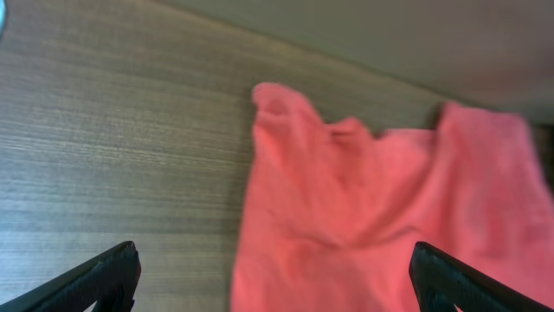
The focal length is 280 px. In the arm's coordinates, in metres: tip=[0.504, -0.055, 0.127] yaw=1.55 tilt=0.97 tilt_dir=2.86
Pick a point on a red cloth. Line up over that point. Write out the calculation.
Red cloth: pixel (355, 194)
Going straight down, the gripper lands at: (212, 278)
Error right in the image ≈ 0.136 m
Error up in the image ≈ 0.082 m
Image right, in the arm's axes = (cos(yaw), sin(yaw)) = (cos(1.55), sin(1.55)) = (0.021, 1.000)
Image up, in the arm's axes = (-sin(yaw), cos(yaw)) = (-1.000, 0.021)
Move = error right * image right + error up * image up = 0.136 * (0.021, 1.000) + 0.082 * (-1.000, 0.021) = (-0.079, 0.138) m
Goal = tip + move = (0.504, -0.055) + (-0.079, 0.138) = (0.425, 0.083) m
Length of the move = sqrt((-0.079)^2 + 0.138^2) = 0.159 m
Lined up to begin with (within 0.02 m)? 0.159 >= 0.02, so no
